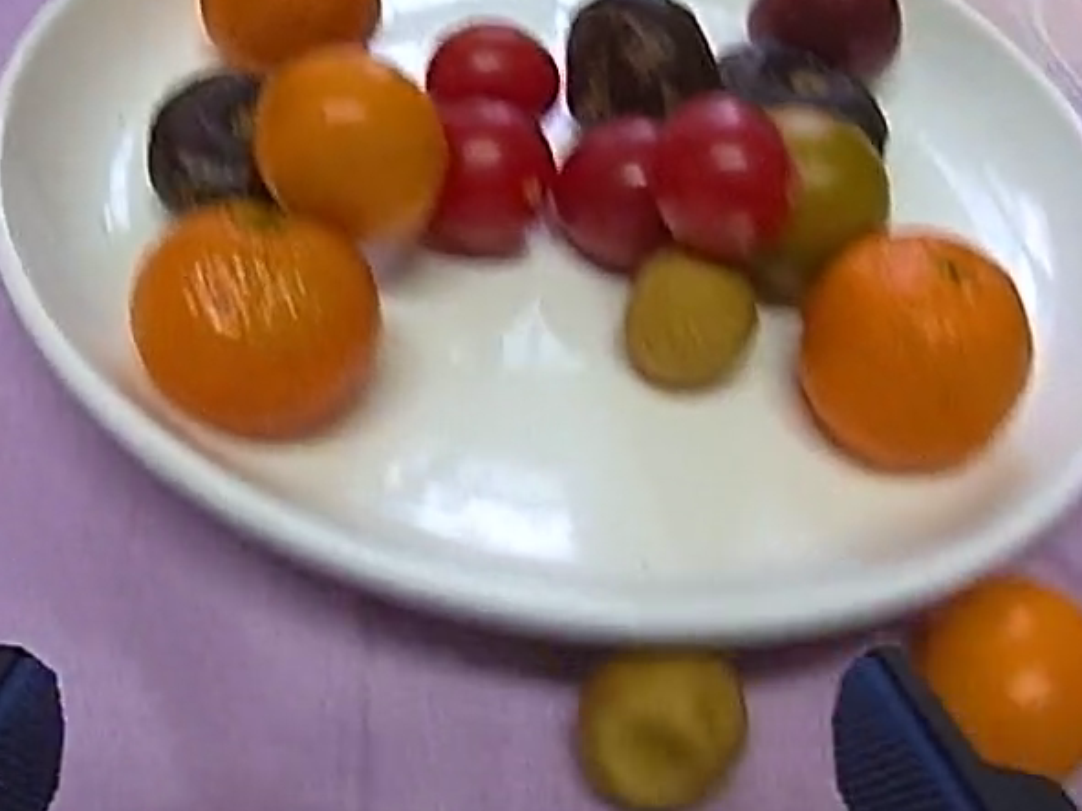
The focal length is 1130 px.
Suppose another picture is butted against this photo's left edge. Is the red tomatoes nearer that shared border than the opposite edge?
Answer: No
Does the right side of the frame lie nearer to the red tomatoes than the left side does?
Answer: Yes
